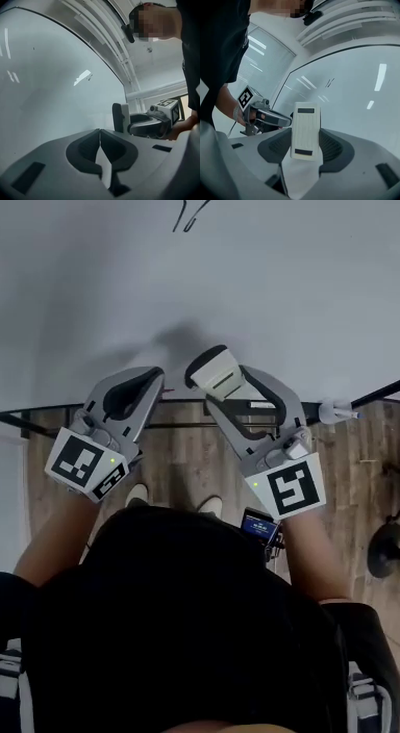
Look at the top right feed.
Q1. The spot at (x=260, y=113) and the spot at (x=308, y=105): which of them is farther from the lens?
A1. spot at (x=260, y=113)

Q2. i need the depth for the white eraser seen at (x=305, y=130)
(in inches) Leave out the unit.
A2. 4.2

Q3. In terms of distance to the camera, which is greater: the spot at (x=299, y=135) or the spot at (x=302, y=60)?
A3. spot at (x=302, y=60)

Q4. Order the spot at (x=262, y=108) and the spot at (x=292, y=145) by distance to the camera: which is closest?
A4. spot at (x=292, y=145)

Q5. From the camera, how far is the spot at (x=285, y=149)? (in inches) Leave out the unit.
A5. 3.4

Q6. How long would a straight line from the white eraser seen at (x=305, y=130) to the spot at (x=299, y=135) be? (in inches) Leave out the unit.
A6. 0.6

